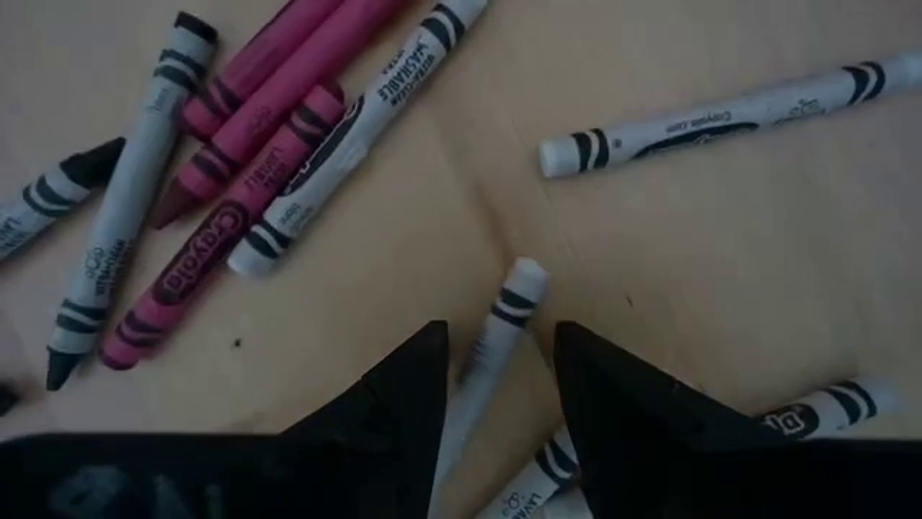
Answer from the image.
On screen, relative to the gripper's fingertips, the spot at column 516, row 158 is higher.
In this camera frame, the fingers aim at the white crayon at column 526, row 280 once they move up.
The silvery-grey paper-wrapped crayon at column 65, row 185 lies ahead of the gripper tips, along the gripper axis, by 7 mm.
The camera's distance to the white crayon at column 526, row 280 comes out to 108 mm.
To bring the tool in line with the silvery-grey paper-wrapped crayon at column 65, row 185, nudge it left.
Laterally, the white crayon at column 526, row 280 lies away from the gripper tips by 4 mm right.
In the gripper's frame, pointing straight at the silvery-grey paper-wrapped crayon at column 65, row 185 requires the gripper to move up.
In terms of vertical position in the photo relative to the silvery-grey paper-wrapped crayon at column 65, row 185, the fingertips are further down.
